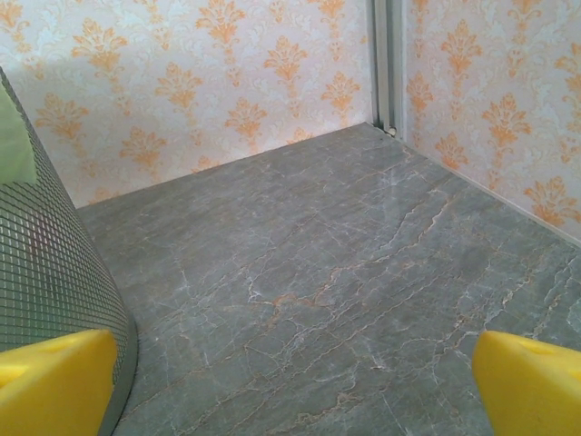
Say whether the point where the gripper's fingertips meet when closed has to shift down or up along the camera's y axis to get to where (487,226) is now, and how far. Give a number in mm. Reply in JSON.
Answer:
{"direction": "up", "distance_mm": 26}

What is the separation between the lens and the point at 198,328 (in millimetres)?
244

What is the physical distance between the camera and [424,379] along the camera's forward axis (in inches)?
7.44

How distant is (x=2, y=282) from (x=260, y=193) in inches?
10.22

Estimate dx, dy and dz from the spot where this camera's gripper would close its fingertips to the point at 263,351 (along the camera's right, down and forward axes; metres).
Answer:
(-0.019, 0.050, 0.127)

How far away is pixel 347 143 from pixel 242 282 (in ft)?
0.82

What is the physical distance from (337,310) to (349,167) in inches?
7.89

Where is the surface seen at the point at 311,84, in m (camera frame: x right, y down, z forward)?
(0.025, -0.182, 0.495)

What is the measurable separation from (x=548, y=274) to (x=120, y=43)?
1.540ft

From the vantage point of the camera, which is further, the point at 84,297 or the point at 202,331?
the point at 202,331

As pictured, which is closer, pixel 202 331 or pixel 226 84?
pixel 202 331

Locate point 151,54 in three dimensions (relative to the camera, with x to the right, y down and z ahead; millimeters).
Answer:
(-170, -190, 418)

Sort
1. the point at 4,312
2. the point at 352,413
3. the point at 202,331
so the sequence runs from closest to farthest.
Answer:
the point at 4,312 → the point at 352,413 → the point at 202,331

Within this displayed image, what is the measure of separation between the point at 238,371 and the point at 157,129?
1.155 ft

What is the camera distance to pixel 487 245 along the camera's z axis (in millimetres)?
261

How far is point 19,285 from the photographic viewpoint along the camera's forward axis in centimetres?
14.7

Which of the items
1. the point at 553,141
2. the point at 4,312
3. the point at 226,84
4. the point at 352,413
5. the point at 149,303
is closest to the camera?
the point at 4,312

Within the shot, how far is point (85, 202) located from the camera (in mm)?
471

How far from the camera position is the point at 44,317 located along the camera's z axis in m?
0.16

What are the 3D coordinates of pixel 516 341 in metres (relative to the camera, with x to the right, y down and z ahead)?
(0.052, 0.030, 0.082)

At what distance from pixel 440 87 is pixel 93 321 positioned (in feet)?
1.39

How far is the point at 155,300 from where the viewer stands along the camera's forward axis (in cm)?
27.5

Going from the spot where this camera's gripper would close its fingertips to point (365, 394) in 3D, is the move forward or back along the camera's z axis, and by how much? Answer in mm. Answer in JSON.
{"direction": "forward", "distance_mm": 94}

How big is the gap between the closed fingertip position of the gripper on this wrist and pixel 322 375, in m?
0.12

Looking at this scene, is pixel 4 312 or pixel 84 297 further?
pixel 84 297

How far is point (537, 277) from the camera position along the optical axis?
230mm

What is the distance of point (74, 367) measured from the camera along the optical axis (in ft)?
0.25
